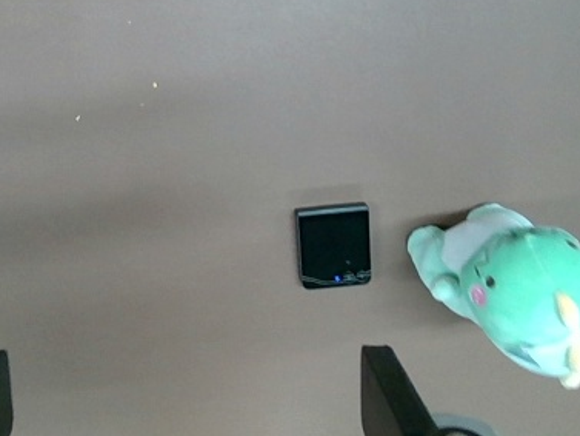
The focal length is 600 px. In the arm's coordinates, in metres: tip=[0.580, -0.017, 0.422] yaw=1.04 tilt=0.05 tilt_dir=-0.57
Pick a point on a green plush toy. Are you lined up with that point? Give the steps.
Green plush toy: at (517, 278)
Where the gripper would land: (210, 131)
Gap right in the picture ≈ 0.228 m
Gap up in the picture ≈ -0.086 m
Picture right, in the arm's axes = (cos(yaw), sin(yaw)) = (cos(1.04), sin(1.04)) = (0.506, 0.862)
Picture up, in the arm's axes = (-sin(yaw), cos(yaw)) = (-0.862, 0.506)
Move = gap right × picture right + gap up × picture up = 0.228 × (0.506, 0.862) + (-0.086) × (-0.862, 0.506) = (0.190, 0.153) m
Goal = tip + move = (0.580, -0.017) + (0.190, 0.153) = (0.770, 0.136) m
Length of the move = √(0.190² + 0.153²) = 0.244 m
Lined up (within 0.02 m)? 0.244 ≥ 0.02, so no
